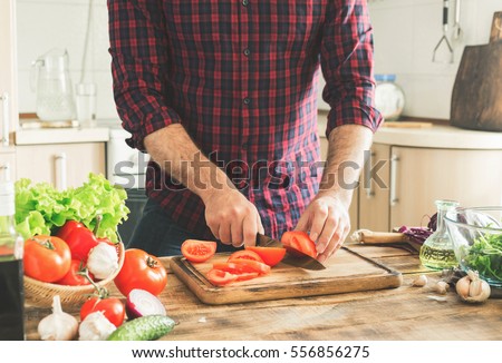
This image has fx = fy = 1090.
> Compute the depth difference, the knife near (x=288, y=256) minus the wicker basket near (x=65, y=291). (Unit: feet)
1.1
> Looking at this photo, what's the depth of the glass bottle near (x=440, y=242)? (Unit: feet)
8.0
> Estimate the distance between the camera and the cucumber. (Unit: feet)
6.2
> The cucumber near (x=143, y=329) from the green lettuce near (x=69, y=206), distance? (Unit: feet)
1.1
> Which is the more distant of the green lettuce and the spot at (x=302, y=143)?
spot at (x=302, y=143)
